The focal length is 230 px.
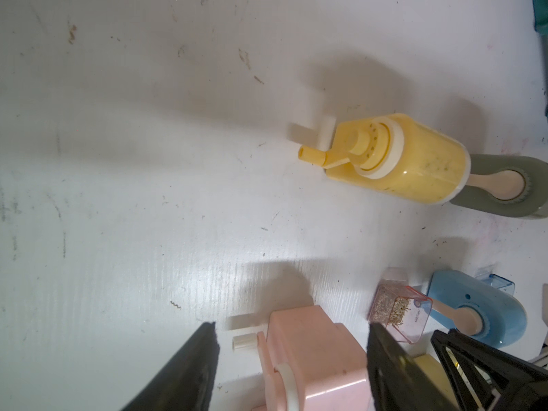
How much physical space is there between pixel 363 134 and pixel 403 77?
128 millimetres

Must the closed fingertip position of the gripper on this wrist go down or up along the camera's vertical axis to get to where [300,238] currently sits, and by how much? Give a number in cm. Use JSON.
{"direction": "up", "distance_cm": 2.2}

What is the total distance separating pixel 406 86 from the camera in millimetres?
210

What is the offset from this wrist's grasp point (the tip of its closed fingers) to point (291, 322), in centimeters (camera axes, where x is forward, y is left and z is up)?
(10.1, -0.8, -4.4)

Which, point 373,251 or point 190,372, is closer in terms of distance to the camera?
point 190,372

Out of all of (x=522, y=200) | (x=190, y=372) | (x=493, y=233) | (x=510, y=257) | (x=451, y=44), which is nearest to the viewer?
(x=190, y=372)

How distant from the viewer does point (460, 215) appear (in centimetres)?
28.0

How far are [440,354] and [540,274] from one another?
1.293 feet

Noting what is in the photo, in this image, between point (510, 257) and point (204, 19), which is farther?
point (510, 257)

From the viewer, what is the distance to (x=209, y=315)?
194mm

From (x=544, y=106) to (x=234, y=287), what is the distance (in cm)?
47.2

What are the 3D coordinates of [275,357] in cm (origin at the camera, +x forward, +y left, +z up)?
(19.1, -0.2, -11.8)

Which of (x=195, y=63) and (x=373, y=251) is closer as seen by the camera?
(x=195, y=63)

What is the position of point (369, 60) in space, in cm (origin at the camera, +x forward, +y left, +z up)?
(19.2, -8.3, 11.7)

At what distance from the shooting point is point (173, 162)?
0.161 m

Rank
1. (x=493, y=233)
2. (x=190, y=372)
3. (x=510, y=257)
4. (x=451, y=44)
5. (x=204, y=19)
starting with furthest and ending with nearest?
(x=510, y=257) → (x=493, y=233) → (x=451, y=44) → (x=204, y=19) → (x=190, y=372)

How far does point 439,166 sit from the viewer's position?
130 mm

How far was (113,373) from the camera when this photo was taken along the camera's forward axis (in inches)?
7.03

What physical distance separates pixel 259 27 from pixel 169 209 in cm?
13.3

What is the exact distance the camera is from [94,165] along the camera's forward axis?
0.148m

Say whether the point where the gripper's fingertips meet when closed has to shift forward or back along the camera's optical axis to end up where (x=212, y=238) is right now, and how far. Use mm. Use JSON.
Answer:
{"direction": "forward", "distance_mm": 86}

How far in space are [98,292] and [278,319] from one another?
0.435 ft

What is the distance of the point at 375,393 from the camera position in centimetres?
8.3

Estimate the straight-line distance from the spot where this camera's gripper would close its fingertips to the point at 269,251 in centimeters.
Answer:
10.6

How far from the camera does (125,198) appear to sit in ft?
0.515

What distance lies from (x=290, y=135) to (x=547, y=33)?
0.350 meters

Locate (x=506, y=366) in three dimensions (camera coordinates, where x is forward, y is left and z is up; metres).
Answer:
(0.177, -0.196, -0.128)
